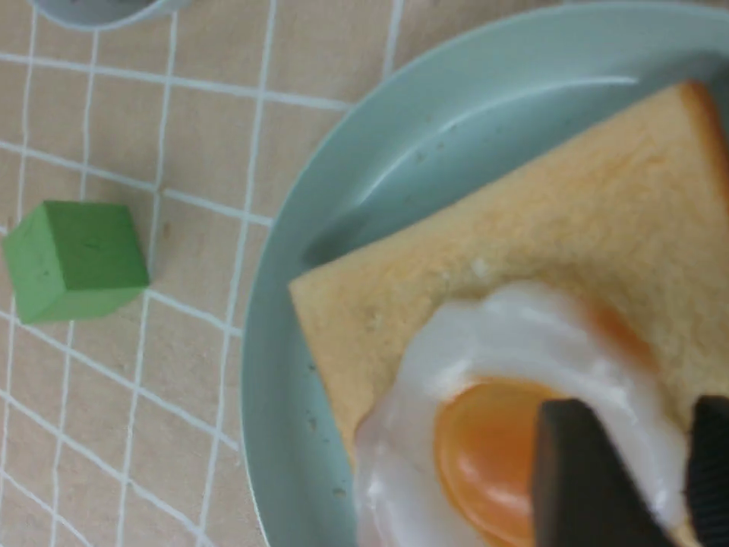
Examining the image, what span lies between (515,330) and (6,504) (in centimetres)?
33.4

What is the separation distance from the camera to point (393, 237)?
0.175 m

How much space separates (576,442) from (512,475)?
0.155ft

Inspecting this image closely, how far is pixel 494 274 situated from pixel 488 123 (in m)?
0.050

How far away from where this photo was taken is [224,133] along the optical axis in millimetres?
253

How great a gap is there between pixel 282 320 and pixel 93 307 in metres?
0.101

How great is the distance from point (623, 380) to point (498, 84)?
0.087m

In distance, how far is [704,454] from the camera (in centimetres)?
10.3

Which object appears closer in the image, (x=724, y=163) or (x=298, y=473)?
(x=724, y=163)

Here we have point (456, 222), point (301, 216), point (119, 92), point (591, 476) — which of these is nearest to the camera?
point (591, 476)

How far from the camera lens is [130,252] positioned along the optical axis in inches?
10.68

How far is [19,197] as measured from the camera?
0.345 metres

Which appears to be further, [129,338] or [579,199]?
[129,338]

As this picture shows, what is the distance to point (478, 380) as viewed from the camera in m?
0.151

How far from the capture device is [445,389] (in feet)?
0.510

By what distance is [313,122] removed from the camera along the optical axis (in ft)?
0.743

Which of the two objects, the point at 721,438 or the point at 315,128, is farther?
the point at 315,128

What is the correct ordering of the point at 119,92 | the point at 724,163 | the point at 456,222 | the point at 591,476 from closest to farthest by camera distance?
the point at 591,476
the point at 724,163
the point at 456,222
the point at 119,92

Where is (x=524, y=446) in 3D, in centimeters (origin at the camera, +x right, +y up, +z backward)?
(3.3, -3.5, -14.0)

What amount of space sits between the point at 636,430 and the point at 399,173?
0.104 m

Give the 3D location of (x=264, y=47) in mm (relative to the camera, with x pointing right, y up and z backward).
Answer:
(-34, 78, -238)

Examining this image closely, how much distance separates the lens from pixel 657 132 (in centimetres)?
13.3

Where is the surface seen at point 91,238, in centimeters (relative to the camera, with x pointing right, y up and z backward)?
(-10.3, 1.3, -26.0)
